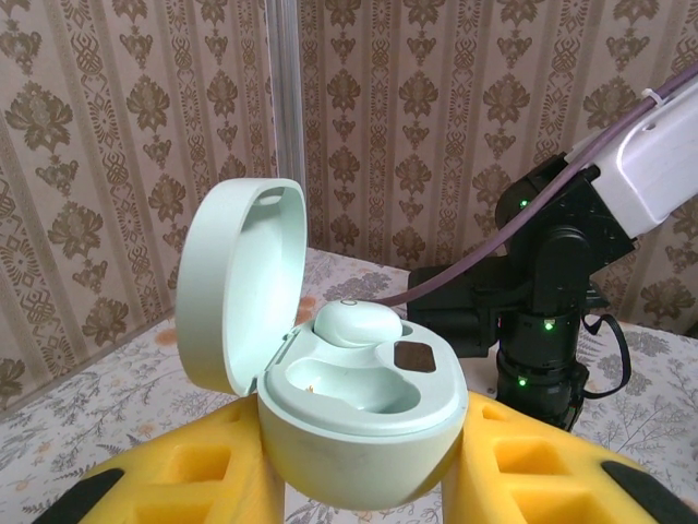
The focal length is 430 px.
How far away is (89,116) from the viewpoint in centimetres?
51.5

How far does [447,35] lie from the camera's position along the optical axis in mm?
643

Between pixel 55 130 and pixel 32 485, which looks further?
pixel 55 130

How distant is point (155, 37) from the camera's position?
0.57 metres

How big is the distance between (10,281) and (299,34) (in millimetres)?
589

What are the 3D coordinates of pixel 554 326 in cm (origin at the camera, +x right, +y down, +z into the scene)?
(14.1, 4.5, 29.5)

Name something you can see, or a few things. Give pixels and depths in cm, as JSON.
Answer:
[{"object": "mint-green charging case", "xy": [359, 416], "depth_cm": 7.0}]

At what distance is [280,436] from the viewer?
0.241 ft

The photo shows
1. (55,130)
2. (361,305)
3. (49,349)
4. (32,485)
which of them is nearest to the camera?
(361,305)

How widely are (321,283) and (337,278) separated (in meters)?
0.03

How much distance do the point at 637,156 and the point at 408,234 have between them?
57.5 centimetres

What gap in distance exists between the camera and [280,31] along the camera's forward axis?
0.74 meters

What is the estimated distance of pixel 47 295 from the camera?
514mm

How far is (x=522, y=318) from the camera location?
300 millimetres

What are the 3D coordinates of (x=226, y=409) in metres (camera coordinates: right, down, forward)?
(-0.025, 0.029, 0.085)

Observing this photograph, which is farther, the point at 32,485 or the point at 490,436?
the point at 32,485

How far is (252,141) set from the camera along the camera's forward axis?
2.554ft

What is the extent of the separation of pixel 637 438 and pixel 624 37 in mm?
490
